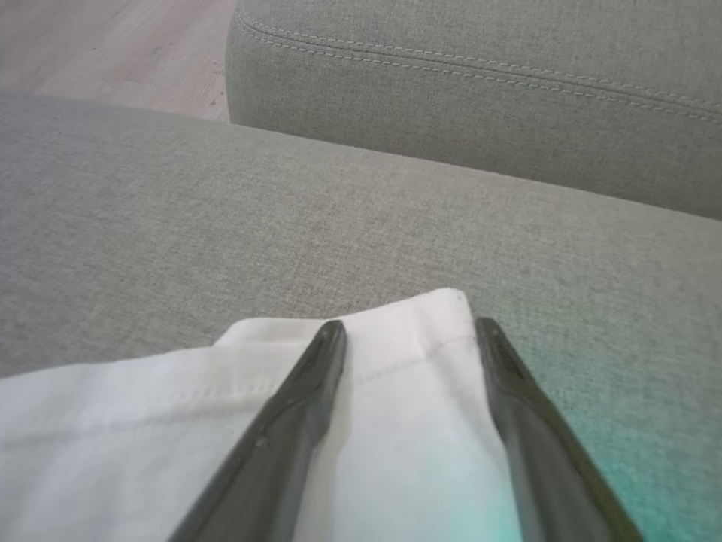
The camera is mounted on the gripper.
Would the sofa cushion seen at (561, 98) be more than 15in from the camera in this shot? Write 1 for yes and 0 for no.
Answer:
0
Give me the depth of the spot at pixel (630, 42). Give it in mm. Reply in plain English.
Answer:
Seen from the camera, the spot at pixel (630, 42) lies at a depth of 203mm.
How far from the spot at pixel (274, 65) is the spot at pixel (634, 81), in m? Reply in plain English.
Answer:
Taking depth into account, the spot at pixel (634, 81) and the spot at pixel (274, 65) are 0.234m apart.
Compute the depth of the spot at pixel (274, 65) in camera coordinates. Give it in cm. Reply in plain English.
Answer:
Along the camera's viewing axis, the spot at pixel (274, 65) is 28.2cm out.
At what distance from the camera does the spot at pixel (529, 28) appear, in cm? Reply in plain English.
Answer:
The camera is separated from the spot at pixel (529, 28) by 22.0cm.
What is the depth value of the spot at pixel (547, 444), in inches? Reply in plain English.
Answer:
The depth of the spot at pixel (547, 444) is 2.5in.
